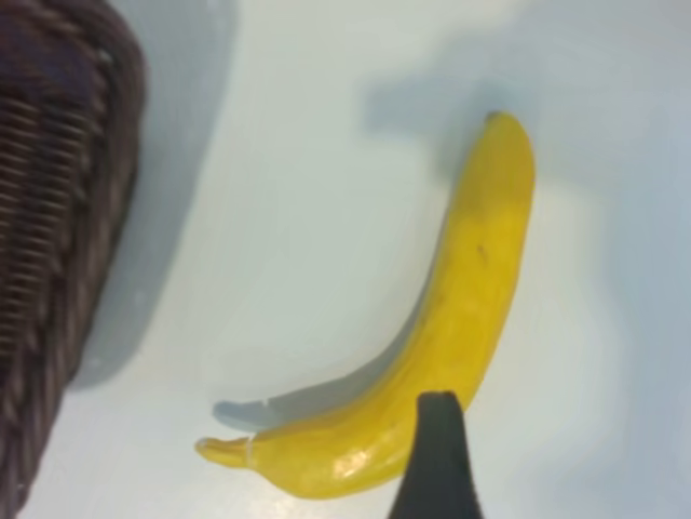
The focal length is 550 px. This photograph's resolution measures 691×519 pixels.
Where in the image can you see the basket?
[55,216]

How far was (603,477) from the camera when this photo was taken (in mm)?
277

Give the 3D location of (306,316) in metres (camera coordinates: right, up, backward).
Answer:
(-0.022, -0.036, -0.288)

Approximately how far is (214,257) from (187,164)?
5.1 centimetres

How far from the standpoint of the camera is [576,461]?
27.7 cm

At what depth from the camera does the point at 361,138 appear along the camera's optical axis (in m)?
0.290

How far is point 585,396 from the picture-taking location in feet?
0.916

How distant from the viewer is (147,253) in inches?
11.25

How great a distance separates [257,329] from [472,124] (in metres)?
0.153

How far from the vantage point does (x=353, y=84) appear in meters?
0.291

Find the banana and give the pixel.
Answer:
(464, 314)

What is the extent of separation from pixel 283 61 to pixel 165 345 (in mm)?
160

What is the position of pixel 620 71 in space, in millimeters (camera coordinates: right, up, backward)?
(139, 90, -288)

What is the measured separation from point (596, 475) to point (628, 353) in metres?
0.062

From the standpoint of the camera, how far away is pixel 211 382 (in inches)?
11.08

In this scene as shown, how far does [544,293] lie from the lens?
282 mm
